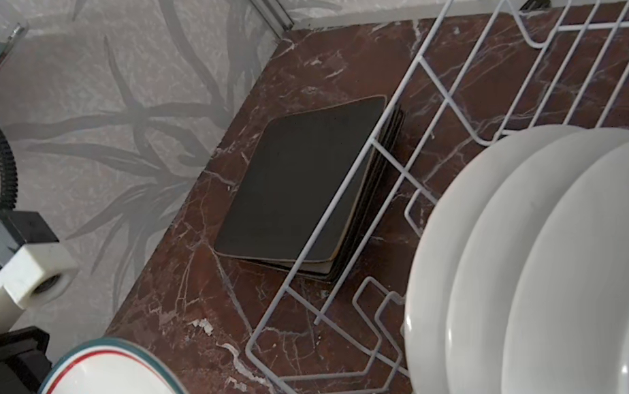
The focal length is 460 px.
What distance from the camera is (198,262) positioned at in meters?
0.665

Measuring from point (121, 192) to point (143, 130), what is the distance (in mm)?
106

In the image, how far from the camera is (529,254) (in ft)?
0.710

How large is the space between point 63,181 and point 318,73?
42.9cm

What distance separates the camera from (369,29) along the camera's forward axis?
2.317 feet

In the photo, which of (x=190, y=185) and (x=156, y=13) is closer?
(x=156, y=13)

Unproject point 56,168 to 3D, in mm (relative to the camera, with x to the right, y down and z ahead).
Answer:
(-405, -39, 695)

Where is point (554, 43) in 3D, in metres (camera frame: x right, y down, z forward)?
(0.237, -0.139, 0.505)

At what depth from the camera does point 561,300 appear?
8.26 inches

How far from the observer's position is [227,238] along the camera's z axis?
580 millimetres

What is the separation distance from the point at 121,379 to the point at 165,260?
0.532 meters

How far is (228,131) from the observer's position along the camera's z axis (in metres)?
0.806

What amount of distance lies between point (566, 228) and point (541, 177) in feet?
0.089

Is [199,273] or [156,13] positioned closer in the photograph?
[199,273]

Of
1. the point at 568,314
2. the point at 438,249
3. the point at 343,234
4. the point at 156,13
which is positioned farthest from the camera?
the point at 156,13

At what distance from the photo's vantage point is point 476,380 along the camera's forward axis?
0.714ft

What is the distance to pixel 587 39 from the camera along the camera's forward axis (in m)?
0.486

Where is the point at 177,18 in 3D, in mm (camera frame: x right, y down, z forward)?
(-231, -272, 783)

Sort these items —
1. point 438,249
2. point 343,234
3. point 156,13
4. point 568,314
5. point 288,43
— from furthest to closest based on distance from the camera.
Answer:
point 288,43 > point 156,13 > point 343,234 > point 438,249 > point 568,314

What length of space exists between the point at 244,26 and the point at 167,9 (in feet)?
0.477

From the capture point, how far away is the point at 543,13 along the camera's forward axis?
0.534 metres

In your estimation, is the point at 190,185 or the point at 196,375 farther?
the point at 190,185

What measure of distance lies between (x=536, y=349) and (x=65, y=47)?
0.717 meters
